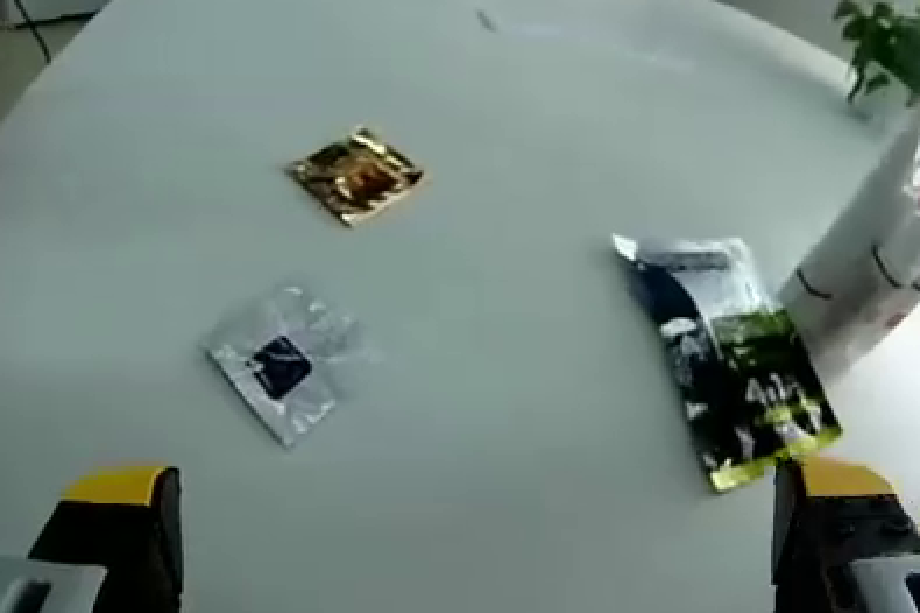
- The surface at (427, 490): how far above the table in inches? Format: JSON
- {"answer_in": 0.0}
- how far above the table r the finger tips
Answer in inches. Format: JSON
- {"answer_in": 2.7}
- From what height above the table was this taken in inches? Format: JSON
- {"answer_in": 7.5}
